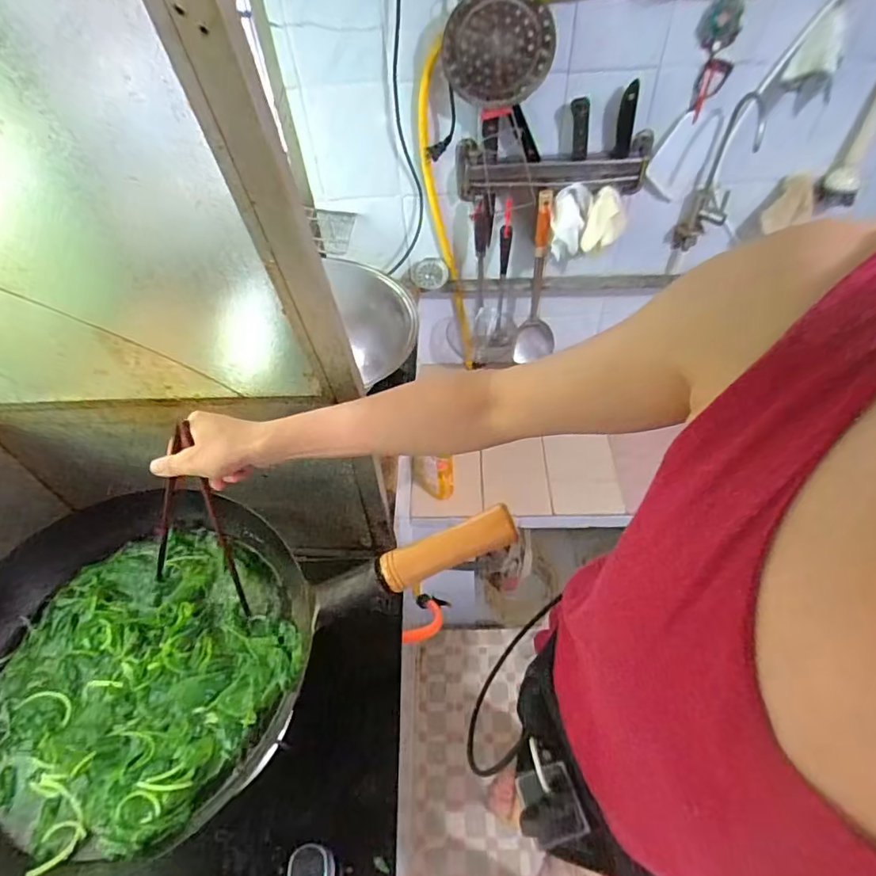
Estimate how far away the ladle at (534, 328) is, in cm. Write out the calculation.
Endpoints: (553, 193), (525, 363)
Actual size ≈ 35.4 cm
Size in pixels = √((553 − 525)² + (363 − 193)²) = 172 px
Focal length ≈ 540 px
Depth = focal length × actual size / size in pixels = 540 × 35.4 / 172 = 111.1 cm
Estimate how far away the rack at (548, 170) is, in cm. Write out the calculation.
Endpoints: (455, 171), (649, 162)
Actual size ≈ 34.6 cm
Size in pixels = √((649 − 455)² + (171 − 162)²) = 194 px
Depth = focal length × actual size / size in pixels = 540 × 34.6 / 194 = 96.3 cm
